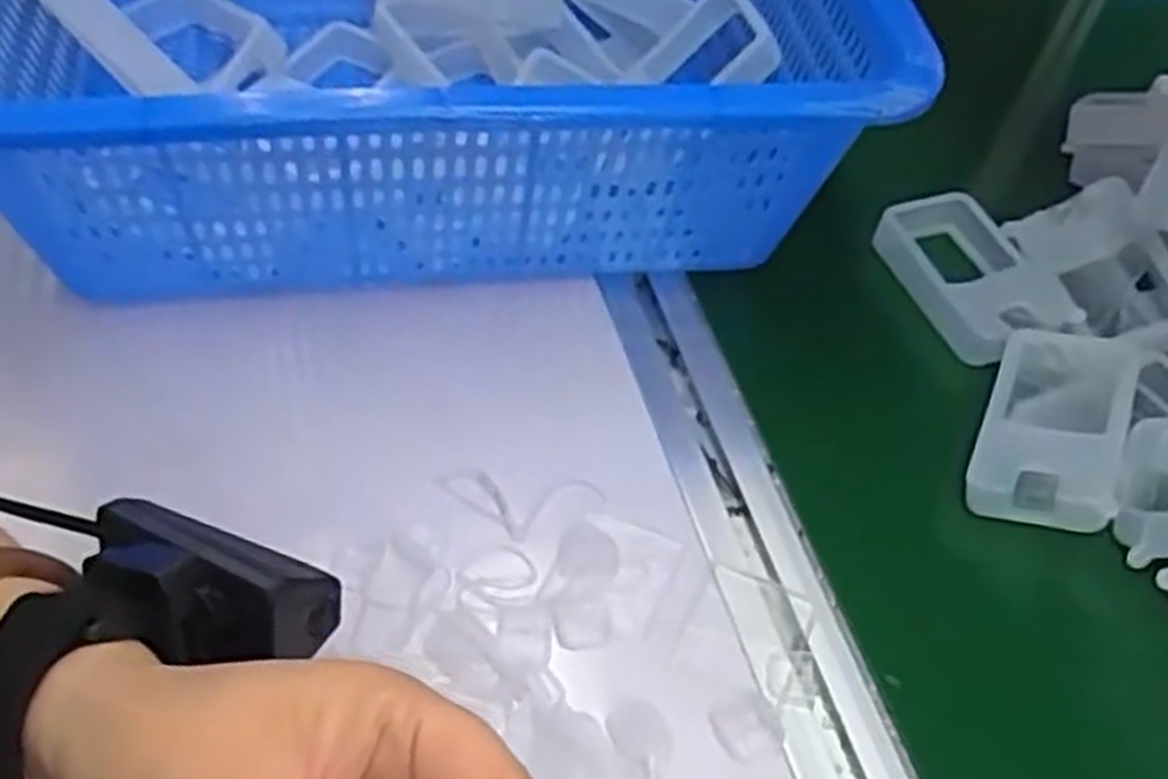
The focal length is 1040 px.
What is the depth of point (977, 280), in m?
0.487
